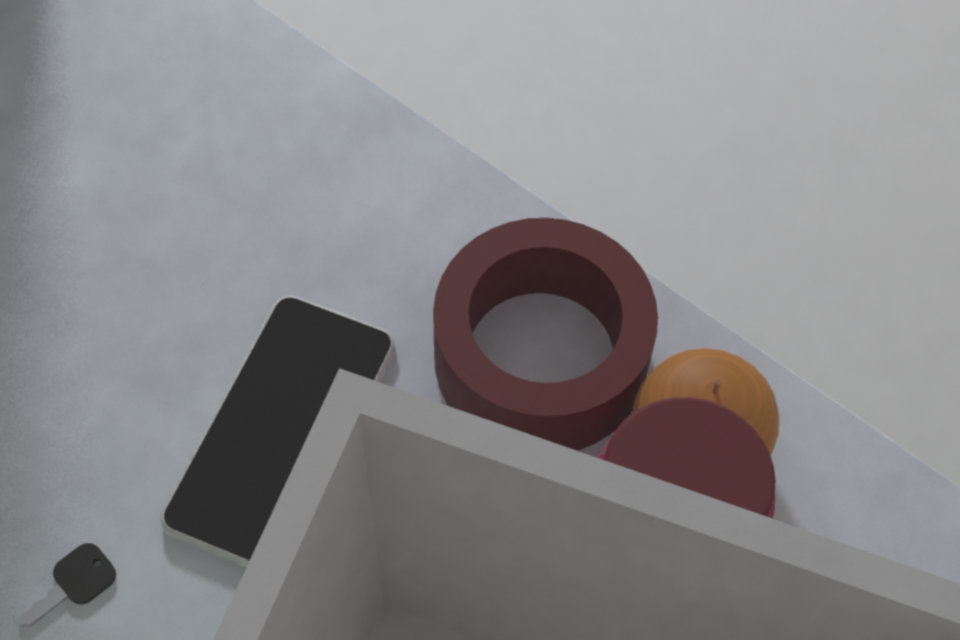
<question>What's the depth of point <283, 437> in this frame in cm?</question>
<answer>Maybe 79.2 cm.</answer>
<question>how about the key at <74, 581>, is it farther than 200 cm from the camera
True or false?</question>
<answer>False</answer>
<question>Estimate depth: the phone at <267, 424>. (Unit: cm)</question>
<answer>79.5 cm.</answer>
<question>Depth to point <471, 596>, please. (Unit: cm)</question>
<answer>Around 69.8 cm.</answer>
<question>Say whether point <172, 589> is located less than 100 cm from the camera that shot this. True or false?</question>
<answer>True</answer>
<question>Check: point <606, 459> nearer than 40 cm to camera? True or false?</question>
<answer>False</answer>
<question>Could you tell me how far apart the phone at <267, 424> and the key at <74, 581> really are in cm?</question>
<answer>Close to 11.9 cm.</answer>
